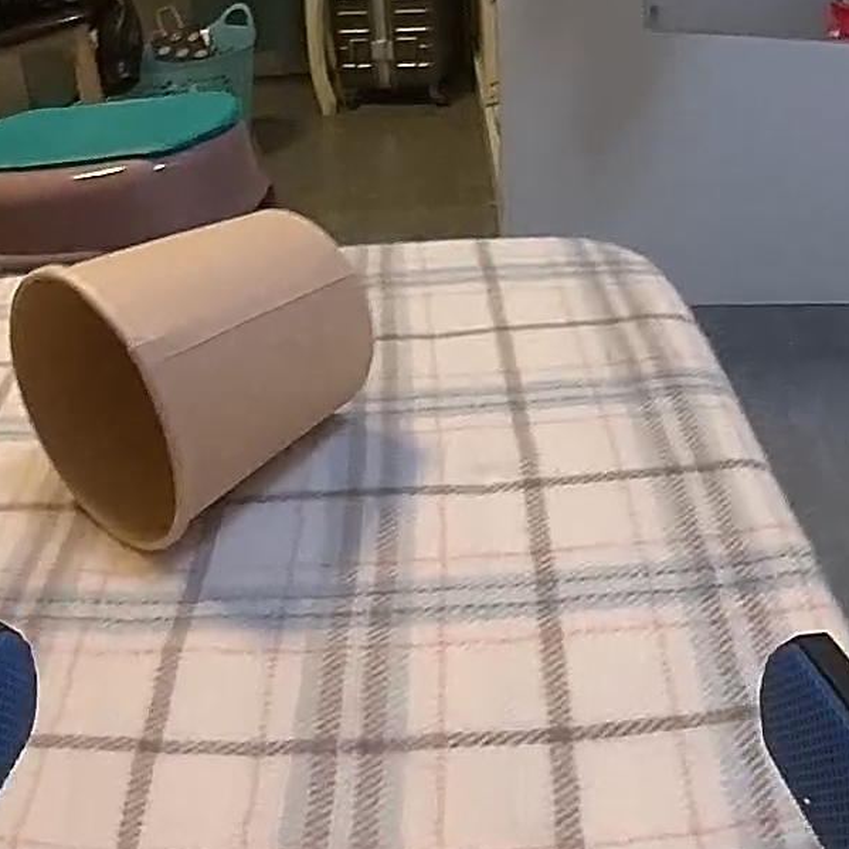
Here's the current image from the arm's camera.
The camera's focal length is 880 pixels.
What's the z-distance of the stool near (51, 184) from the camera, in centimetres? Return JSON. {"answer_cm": 72}
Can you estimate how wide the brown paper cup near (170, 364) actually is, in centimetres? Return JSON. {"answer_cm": 8}
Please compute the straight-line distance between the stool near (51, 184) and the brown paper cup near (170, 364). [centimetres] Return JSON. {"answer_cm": 58}
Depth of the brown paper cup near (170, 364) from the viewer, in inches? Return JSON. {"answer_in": 9}
